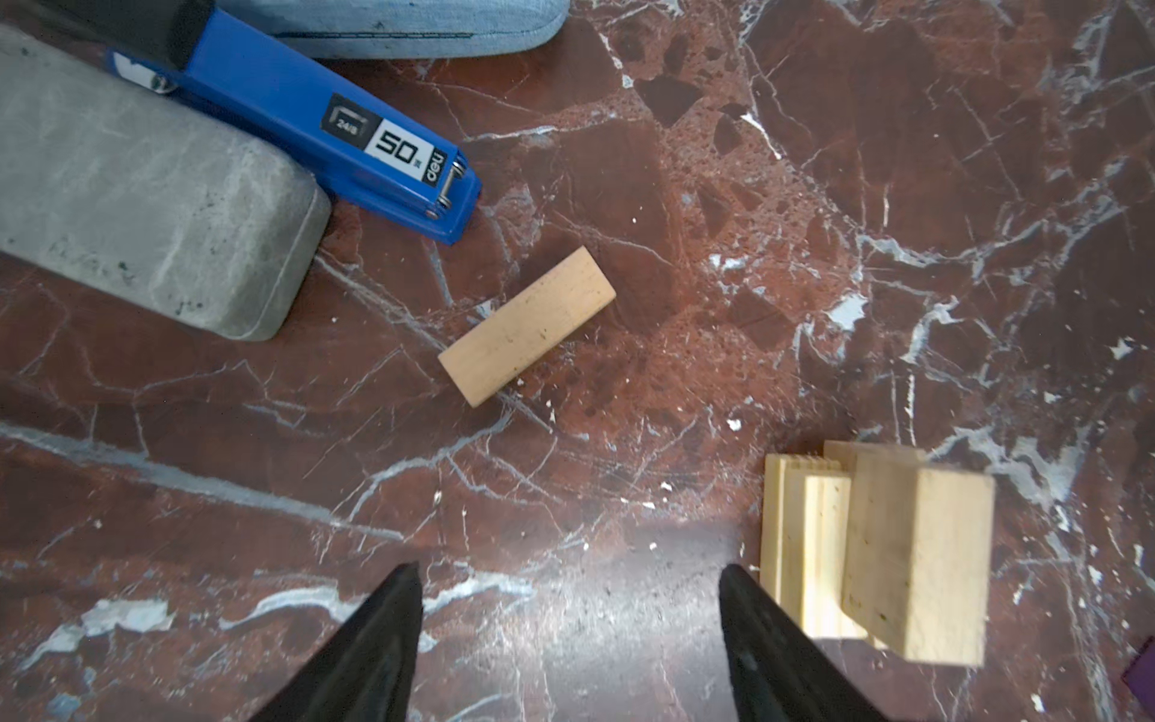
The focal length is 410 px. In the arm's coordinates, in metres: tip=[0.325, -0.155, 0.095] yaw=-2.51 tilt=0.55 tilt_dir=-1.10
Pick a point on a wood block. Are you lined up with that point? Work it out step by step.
Wood block: pixel (531, 324)
Where the gripper would land: (551, 498)
Gap right in the image ≈ -0.009 m
Gap up in the image ≈ 0.070 m
Image right, in the arm's axes = (cos(yaw), sin(yaw)) = (cos(-2.51), sin(-2.51)) = (-0.807, -0.590)
Image up, in the arm's axes = (-sin(yaw), cos(yaw)) = (0.590, -0.807)
Move = gap right * image right + gap up * image up = -0.009 * (-0.807, -0.590) + 0.070 * (0.590, -0.807) = (0.049, -0.051) m
New position = tip + move = (0.325, -0.155) + (0.049, -0.051) = (0.374, -0.206) m
Length of the move = sqrt(0.049^2 + (-0.051)^2) = 0.071 m
Lined up (within 0.02 m)? 0.071 >= 0.02, so no
